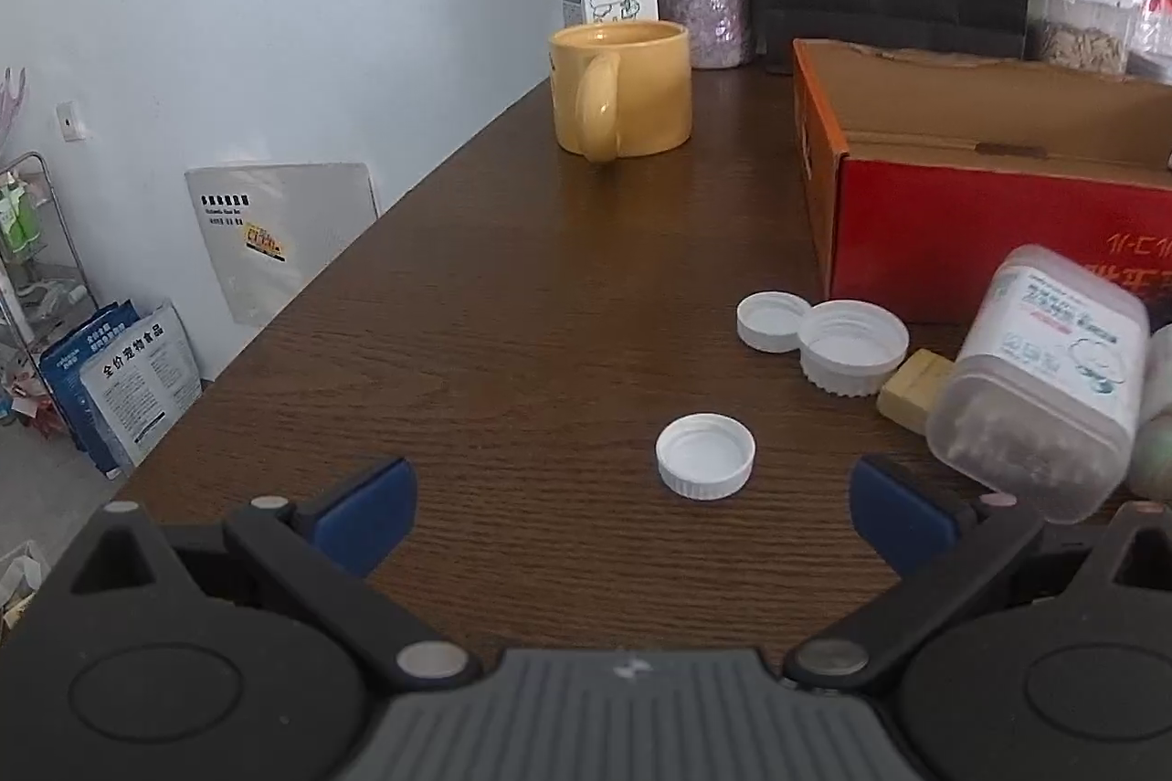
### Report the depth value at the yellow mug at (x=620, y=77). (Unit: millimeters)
It's about 403 mm away.

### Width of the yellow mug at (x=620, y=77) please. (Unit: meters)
I'd put it at 0.091 m.

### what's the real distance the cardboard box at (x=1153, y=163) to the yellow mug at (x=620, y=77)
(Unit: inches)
It comes to 16.0 in.

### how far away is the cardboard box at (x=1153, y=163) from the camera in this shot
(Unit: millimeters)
Somewhere near 404 mm.

